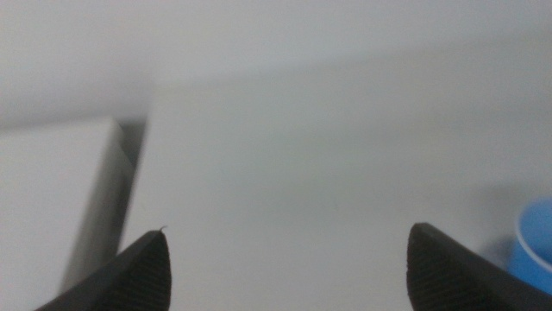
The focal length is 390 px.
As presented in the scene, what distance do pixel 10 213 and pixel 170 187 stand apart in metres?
0.215

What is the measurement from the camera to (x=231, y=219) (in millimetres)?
454

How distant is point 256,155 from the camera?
1.712 ft

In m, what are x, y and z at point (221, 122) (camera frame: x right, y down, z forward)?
(-0.088, -0.052, 0.580)

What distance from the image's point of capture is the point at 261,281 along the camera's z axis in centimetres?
39.3

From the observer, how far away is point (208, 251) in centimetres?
42.7

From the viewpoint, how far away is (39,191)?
537 mm

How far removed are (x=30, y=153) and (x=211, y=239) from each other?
0.356m

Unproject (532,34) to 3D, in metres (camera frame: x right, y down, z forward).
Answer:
(0.391, -0.191, 0.605)

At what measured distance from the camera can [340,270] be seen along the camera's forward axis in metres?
0.387

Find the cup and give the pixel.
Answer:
[537,246]

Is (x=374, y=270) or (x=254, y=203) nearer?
(x=374, y=270)

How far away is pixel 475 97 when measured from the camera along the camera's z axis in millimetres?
535

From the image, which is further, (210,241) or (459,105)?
(459,105)

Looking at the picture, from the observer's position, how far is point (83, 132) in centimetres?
60.8

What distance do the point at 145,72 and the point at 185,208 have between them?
10.25 inches

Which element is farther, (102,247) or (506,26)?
(506,26)

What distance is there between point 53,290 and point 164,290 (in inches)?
15.29
